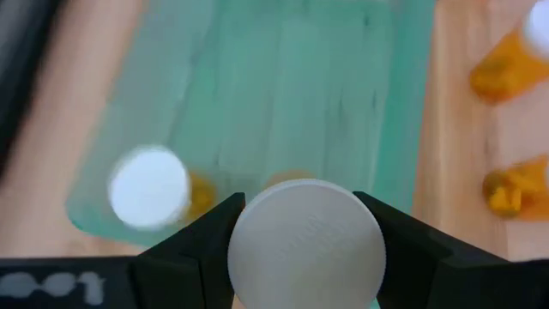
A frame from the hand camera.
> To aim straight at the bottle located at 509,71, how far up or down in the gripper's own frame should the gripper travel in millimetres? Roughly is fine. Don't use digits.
up: forty-seven millimetres
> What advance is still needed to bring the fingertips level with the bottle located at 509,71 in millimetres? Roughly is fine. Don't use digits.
one hundred one millimetres
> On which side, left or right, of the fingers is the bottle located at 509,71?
right
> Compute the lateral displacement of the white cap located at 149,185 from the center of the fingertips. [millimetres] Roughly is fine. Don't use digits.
left: seventy-nine millimetres
